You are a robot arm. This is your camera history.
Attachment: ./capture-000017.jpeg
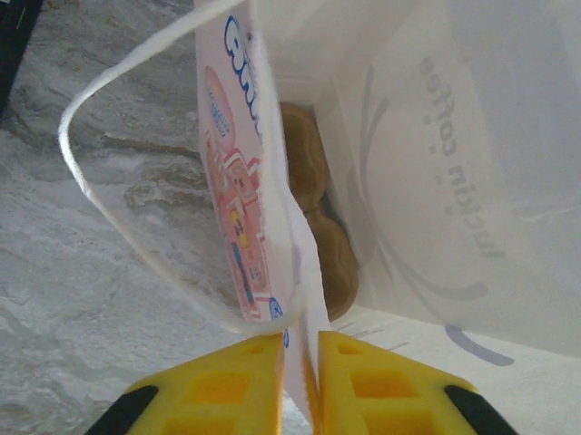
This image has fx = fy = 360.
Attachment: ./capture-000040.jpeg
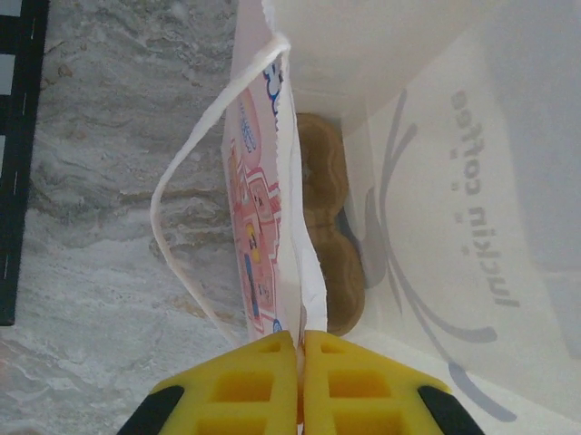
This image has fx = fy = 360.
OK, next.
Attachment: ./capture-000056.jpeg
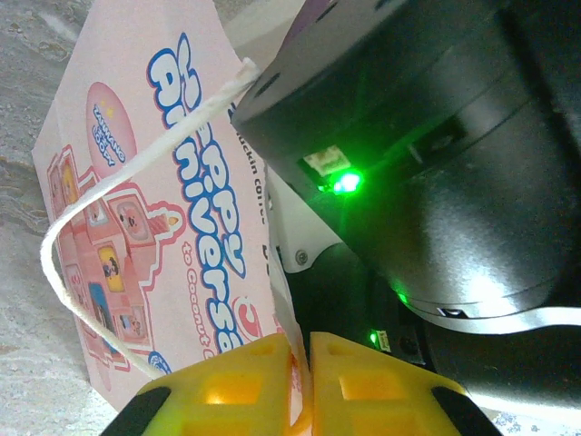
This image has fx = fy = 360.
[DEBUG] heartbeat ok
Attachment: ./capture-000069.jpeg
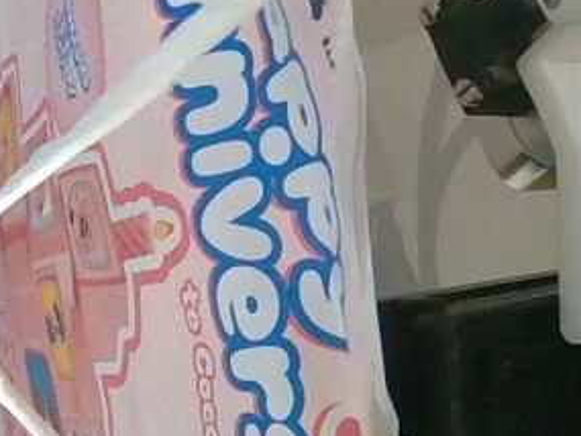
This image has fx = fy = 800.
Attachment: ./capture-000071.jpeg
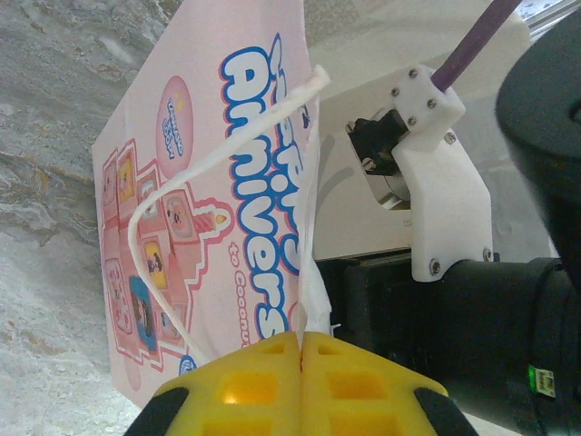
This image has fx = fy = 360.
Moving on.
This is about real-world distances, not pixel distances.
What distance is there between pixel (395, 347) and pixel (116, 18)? Around 15.7 inches
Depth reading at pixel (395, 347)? Around 4.9 inches
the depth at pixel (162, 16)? Around 15.0 inches
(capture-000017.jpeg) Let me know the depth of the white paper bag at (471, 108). Around 6.6 inches
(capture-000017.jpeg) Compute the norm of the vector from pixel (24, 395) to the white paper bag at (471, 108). Around 16.1 inches
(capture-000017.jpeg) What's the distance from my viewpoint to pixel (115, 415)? Around 2.2 inches
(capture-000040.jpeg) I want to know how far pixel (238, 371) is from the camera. Around 2.8 inches
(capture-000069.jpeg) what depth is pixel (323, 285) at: Around 4.3 inches
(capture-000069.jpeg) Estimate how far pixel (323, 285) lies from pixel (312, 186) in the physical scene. Around 0.5 inches
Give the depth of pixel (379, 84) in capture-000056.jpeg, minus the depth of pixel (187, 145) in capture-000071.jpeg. -4.8 inches
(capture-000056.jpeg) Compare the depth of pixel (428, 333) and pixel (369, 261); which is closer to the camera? Pixel (369, 261)
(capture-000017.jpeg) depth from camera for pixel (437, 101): Around 7.4 inches
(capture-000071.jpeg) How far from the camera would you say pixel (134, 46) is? Around 14.2 inches
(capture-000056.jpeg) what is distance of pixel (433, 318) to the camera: Around 3.0 inches
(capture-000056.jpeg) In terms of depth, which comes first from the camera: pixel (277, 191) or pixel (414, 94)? Pixel (414, 94)
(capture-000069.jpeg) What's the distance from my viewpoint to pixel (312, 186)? Around 4.3 inches
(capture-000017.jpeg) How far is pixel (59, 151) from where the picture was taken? Around 13.4 inches
